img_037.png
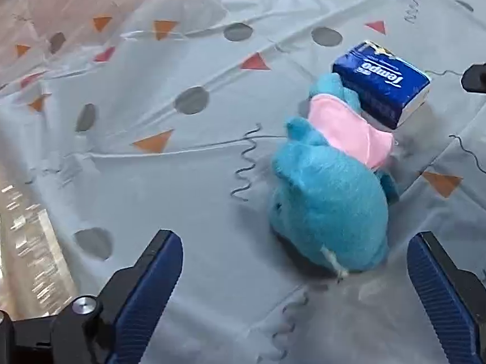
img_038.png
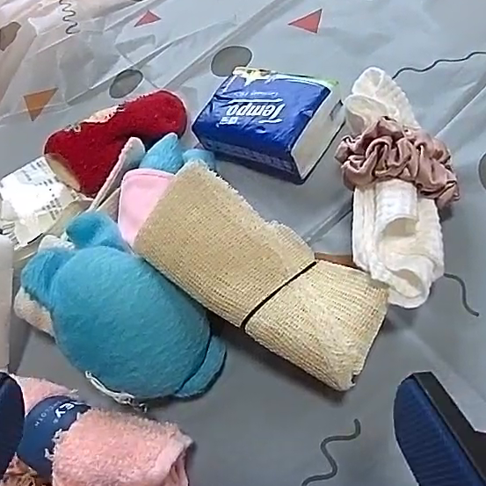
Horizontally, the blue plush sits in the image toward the left.
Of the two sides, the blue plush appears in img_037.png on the right.
